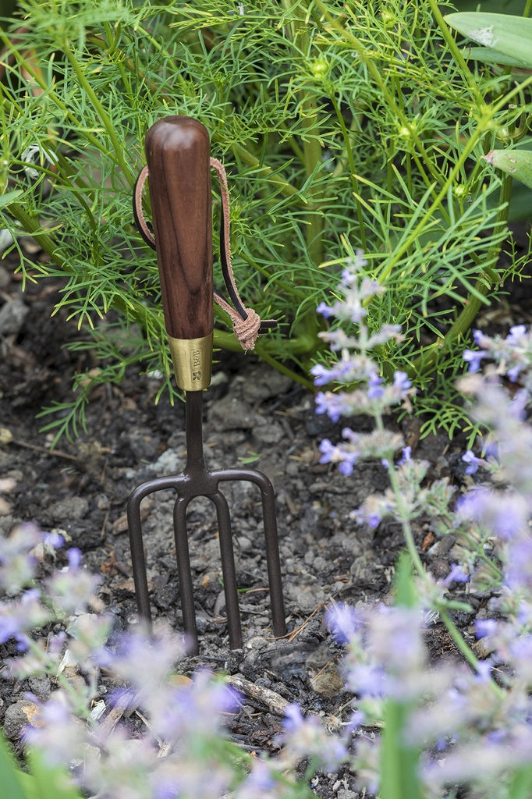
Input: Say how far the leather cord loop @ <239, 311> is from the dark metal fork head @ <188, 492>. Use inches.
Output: 4.5in
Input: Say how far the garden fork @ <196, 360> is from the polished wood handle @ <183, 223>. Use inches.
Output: 3.2in
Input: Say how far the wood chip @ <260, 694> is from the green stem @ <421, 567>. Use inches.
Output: 8.4in
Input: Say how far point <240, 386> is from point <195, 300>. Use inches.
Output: 10.0in
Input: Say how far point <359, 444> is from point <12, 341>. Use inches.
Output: 20.6in
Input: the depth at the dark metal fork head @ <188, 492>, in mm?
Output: 744mm
